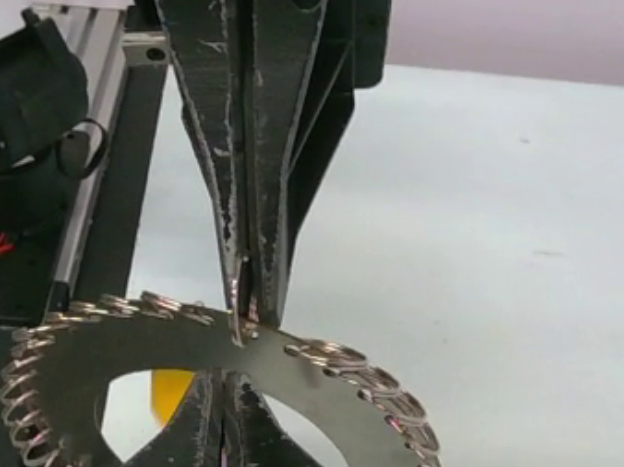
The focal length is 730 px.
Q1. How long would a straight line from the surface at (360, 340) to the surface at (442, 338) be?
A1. About 5.7 centimetres.

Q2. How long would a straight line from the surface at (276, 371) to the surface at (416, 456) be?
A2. About 4.6 centimetres.

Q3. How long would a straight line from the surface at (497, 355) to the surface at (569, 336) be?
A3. About 5.9 centimetres.

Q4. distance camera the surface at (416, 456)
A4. About 19.6 centimetres.

